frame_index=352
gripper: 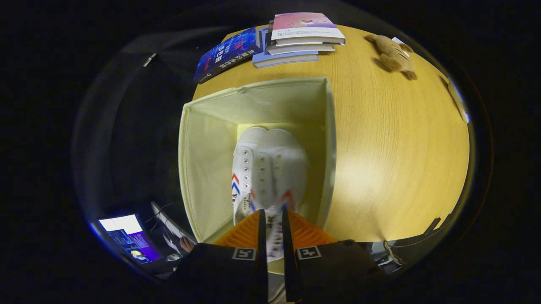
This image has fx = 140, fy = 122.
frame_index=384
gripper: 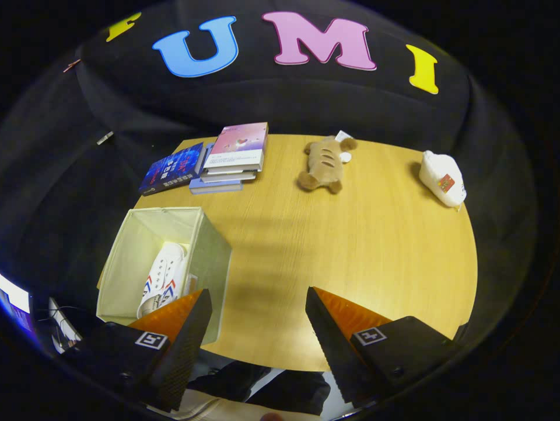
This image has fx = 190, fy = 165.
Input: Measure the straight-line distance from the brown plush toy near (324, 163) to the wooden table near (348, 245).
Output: 25.7 cm
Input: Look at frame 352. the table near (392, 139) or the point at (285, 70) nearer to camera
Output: the table near (392, 139)
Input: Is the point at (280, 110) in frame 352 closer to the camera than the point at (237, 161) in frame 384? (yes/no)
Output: yes
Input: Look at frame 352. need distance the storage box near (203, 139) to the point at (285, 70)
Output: 27.4 cm
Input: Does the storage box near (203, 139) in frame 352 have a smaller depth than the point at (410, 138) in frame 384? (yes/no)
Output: yes
